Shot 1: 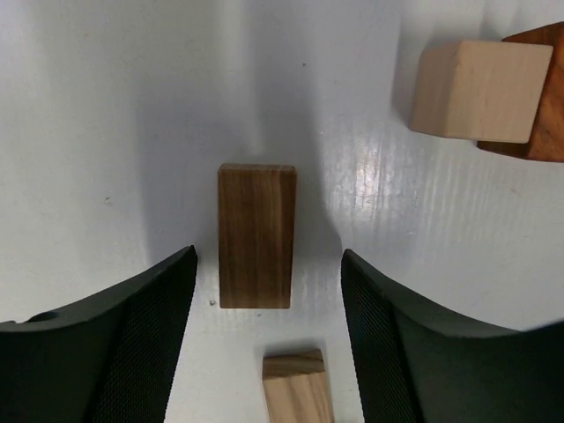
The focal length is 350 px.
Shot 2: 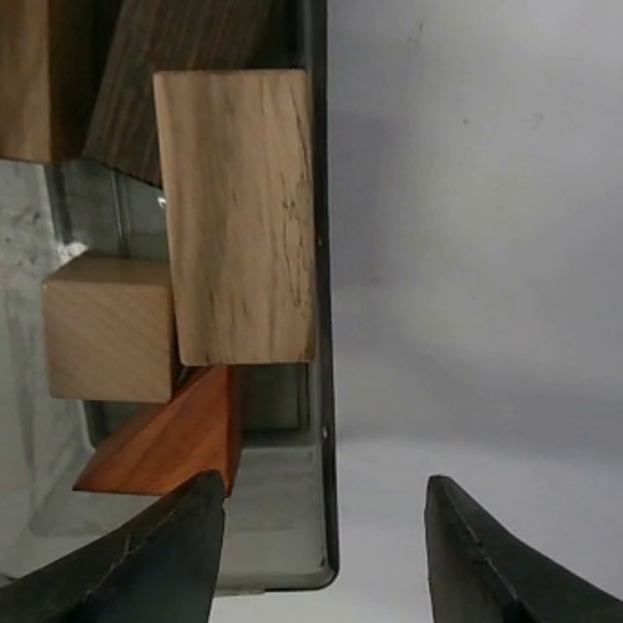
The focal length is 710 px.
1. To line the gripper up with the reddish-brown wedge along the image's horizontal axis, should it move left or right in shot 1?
right
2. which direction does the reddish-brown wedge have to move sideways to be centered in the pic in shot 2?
right
